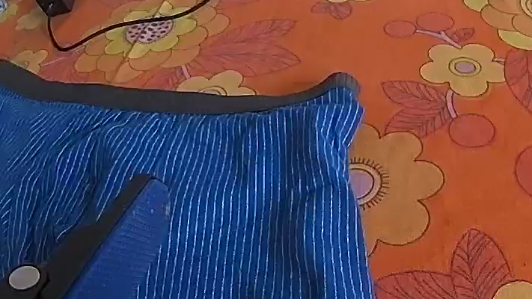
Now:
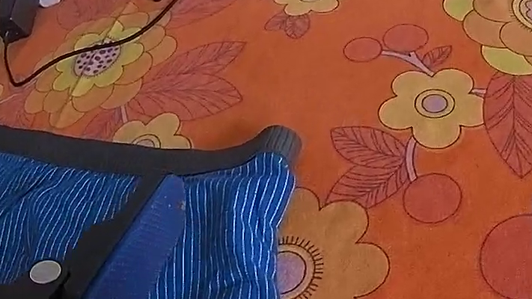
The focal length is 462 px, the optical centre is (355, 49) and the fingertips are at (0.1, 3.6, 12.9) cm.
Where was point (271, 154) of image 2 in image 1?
[343, 89]
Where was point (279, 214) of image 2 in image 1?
[350, 137]
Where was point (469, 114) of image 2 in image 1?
[493, 75]
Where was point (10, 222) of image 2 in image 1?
[75, 154]
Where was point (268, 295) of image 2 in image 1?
[347, 197]
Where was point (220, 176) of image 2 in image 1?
[297, 106]
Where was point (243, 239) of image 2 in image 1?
[324, 151]
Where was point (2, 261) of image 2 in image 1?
[64, 189]
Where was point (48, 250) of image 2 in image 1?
[120, 177]
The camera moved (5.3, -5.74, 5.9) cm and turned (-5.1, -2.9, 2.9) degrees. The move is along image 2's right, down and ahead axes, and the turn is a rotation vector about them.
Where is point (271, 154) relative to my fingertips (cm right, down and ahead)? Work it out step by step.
Match in image 1: (343, 89)
Lens distortion: small
With the camera's turn undone = (343, 89) rotated by (5.1, 2.9, -2.9) degrees = (367, 48)
Parallax in y = 48 - 154 = -106 px
Pixels from centre = 48 - 49 = -1 px
Depth = (focal length * move down - pixels from centre * move ahead) / parallax = (462 * (-5.74) - (-1) * 5.9) / (-106) = (-2651.88 - (-5.9)) / (-106) = -2645.98 / (-106) = 25.0 cm
Right of the camera ≈ -4.7 cm
Down from the camera ≈ 5.8 cm
Offset = (right, down, depth) - fingertips = (-4.7, 5.8, 25.0) - (0.1, 3.6, 12.9) = (-4.8, 2.2, 12.1) cm
Would the fingertips close on that exact spot? no
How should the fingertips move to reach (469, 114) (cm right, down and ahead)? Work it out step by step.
Match in image 1: (493, 75)
Lens distortion: small
With the camera's turn undone = (493, 75) rotated by (5.1, 2.9, -2.9) degrees = (519, 26)
Parallax in y = 26 - 114 = -88 px
Pixels from centre = 26 - 49 = -23 px
Depth = (focal length * move down - pixels from centre * move ahead) / parallax = (462 * (-5.74) - (-23) * 5.9) / (-88) = (-2651.88 - (-135.7)) / (-88) = -2516.18 / (-88) = 28.6 cm
Right of the camera ≈ 7.2 cm
Down from the camera ≈ 4.2 cm
Offset = (right, down, depth) - fingertips = (7.2, 4.2, 28.6) - (0.1, 3.6, 12.9) = (7.1, 0.6, 15.7) cm
Would the fingertips close on that exact spot? no
